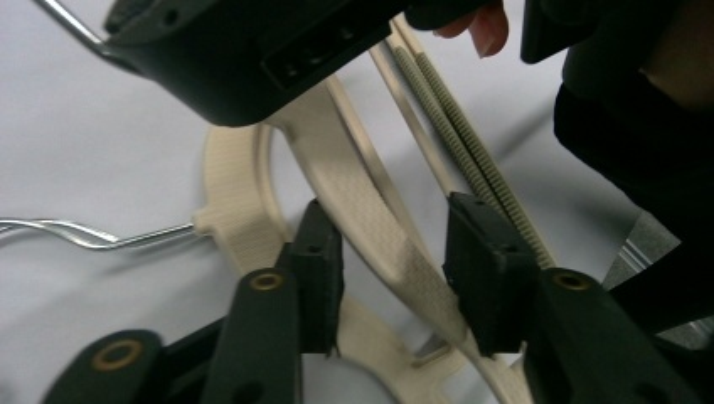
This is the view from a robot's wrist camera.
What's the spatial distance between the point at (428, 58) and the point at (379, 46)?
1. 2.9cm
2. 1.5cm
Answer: 1. 2.9cm
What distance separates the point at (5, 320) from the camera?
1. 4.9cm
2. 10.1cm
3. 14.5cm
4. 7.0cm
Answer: 2. 10.1cm
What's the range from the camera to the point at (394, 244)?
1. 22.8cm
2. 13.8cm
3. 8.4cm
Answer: 3. 8.4cm
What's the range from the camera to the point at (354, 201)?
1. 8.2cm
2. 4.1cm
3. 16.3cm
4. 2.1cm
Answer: 1. 8.2cm
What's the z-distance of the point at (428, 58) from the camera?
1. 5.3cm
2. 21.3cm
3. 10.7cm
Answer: 2. 21.3cm
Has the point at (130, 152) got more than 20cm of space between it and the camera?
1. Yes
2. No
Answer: 2. No
